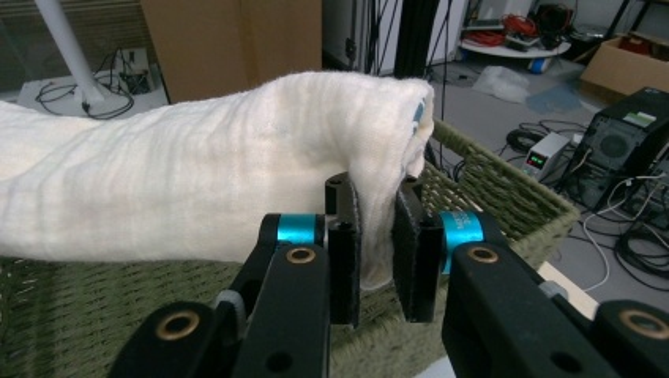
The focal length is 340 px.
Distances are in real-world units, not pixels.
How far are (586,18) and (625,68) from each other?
0.800m

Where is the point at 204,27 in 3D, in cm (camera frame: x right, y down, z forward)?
(-53.6, -66.6, 140.8)

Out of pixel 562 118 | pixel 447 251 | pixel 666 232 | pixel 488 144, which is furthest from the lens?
pixel 562 118

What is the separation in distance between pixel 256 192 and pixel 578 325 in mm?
115

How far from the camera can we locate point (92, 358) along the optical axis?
256 millimetres

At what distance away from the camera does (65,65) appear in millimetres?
1924

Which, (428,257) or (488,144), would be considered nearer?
(428,257)

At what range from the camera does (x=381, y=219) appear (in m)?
0.104

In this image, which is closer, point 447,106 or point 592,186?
point 592,186

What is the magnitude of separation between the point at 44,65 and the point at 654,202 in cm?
289.9

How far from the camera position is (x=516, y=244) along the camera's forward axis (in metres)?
0.199

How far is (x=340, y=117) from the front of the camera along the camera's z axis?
0.119 metres

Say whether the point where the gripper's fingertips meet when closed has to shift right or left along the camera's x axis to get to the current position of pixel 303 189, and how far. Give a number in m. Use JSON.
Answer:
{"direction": "left", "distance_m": 0.021}

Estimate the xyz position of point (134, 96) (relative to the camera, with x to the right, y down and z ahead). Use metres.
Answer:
(-1.061, -0.489, 1.815)

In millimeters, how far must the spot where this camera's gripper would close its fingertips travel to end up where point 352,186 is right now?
10

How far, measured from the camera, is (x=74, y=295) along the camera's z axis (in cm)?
29.4

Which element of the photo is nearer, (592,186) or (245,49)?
(592,186)

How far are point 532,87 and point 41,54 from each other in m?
2.856

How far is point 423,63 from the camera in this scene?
3.859 feet

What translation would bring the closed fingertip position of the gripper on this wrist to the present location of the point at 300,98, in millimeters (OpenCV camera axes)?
(-22, -42, 21)

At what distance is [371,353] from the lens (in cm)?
17.8

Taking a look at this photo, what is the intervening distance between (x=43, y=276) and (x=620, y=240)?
156.3cm

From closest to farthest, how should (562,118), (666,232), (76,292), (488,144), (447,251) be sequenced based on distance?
(447,251), (76,292), (666,232), (488,144), (562,118)

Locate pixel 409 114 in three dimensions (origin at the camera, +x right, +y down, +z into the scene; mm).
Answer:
(25, -24, 112)

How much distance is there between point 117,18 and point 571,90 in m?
2.734

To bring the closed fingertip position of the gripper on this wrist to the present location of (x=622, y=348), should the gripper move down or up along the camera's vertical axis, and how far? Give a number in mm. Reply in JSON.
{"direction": "down", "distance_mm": 17}

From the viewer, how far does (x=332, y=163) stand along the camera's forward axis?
0.130 metres
